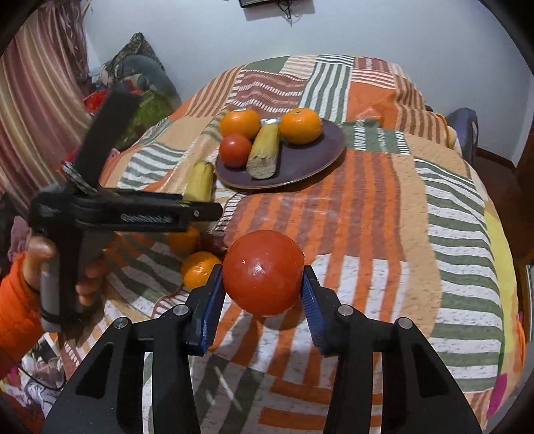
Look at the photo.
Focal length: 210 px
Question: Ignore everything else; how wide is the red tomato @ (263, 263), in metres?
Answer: 0.041 m.

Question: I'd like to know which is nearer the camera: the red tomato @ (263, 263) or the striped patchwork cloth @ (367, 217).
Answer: The red tomato.

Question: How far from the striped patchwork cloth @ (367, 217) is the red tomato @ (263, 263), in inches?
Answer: 5.5 in.

